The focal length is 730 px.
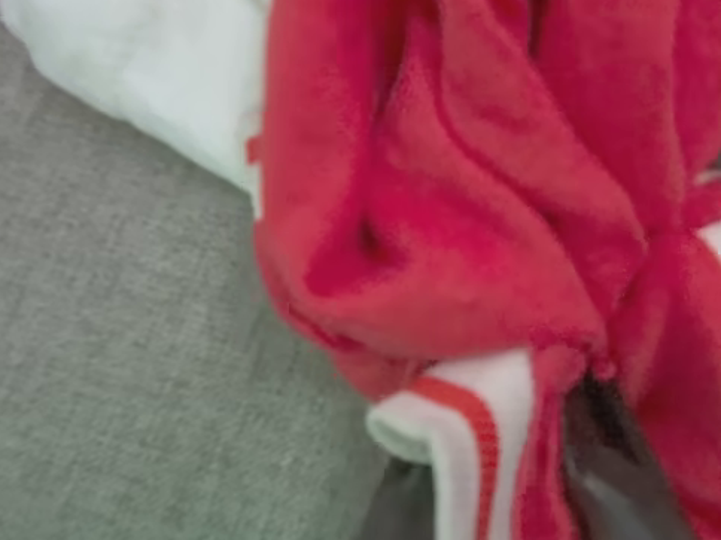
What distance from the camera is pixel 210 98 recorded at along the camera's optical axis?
11.1 centimetres

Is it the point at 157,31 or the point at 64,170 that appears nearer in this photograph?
the point at 157,31

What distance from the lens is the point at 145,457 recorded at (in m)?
0.12

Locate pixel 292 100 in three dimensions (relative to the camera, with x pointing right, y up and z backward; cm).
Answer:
(-0.8, 2.0, -8.8)

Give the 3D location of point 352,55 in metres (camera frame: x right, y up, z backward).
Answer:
(-0.001, 0.025, -0.087)

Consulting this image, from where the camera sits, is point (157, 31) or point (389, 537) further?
point (157, 31)

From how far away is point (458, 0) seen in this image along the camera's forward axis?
0.08 metres

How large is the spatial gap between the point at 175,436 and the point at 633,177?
0.08 m

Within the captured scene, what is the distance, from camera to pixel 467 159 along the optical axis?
0.09 metres

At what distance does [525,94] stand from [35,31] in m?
0.08

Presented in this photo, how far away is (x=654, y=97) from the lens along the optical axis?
0.256ft

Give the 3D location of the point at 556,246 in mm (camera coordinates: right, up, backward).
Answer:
(22, 3, -83)

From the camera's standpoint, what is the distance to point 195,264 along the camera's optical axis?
0.432 feet

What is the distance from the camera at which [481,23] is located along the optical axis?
0.08 metres

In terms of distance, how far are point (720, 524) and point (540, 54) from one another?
58mm

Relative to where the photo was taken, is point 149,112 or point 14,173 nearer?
point 149,112

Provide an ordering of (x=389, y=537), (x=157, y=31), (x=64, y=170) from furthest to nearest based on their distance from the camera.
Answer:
(x=64, y=170) → (x=157, y=31) → (x=389, y=537)

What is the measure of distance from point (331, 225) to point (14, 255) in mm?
78

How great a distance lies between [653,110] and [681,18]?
12mm

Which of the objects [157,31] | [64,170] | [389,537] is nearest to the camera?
[389,537]

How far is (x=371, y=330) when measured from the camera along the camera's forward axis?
0.281 feet

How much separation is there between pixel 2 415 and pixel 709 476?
0.11 meters

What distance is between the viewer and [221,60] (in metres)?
0.11
